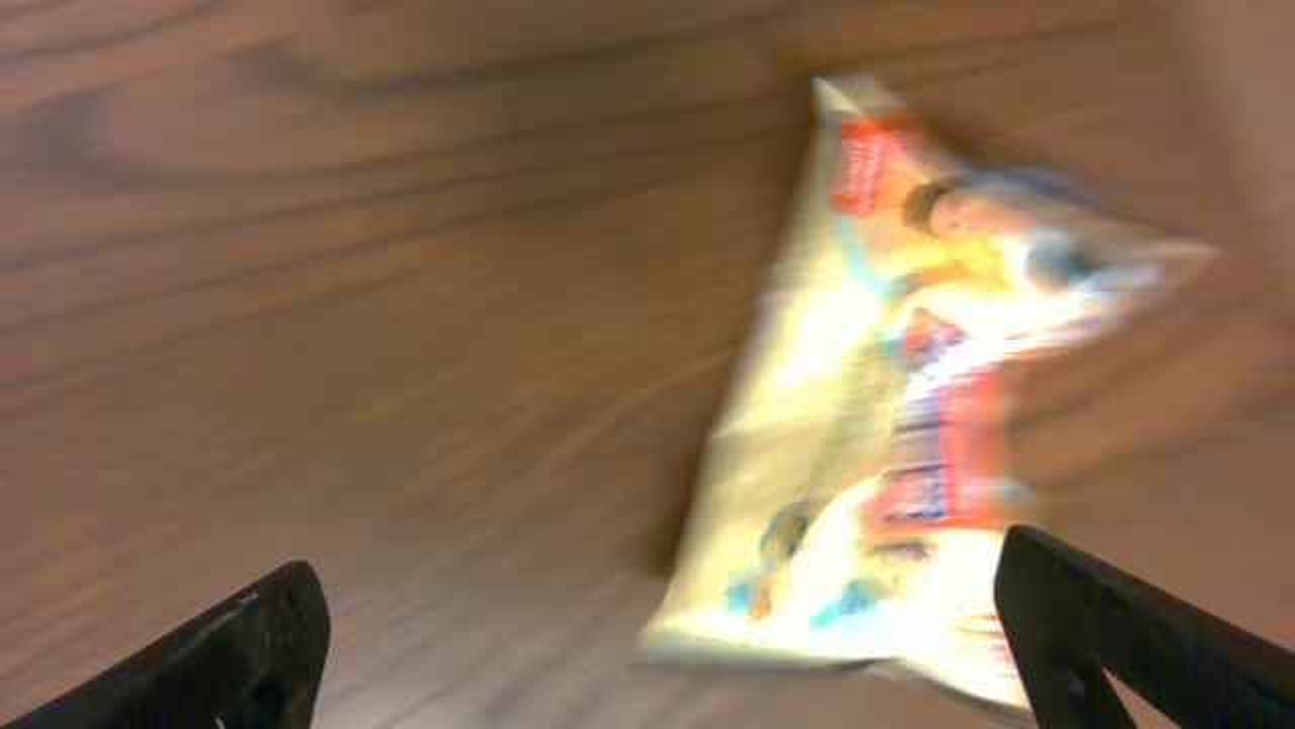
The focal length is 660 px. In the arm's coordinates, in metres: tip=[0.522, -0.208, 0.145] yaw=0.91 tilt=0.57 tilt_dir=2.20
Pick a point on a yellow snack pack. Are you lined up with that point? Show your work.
Yellow snack pack: at (956, 272)
Going straight down, the gripper lands at: (571, 504)
Error right in the picture ≈ 0.149 m
Error up in the picture ≈ 0.090 m
Picture right, in the arm's axes = (cos(yaw), sin(yaw)) = (cos(0.91), sin(0.91)) = (0.614, 0.790)
Picture up, in the arm's axes = (-sin(yaw), cos(yaw)) = (-0.790, 0.614)
Move = error right * picture right + error up * picture up = 0.149 * (0.614, 0.790) + 0.090 * (-0.790, 0.614) = (0.020, 0.173) m
Goal = tip + move = (0.522, -0.208) + (0.020, 0.173) = (0.542, -0.035) m
Length of the move = sqrt(0.020^2 + 0.173^2) = 0.174 m
Lined up (within 0.02 m)? 0.174 >= 0.02, so no
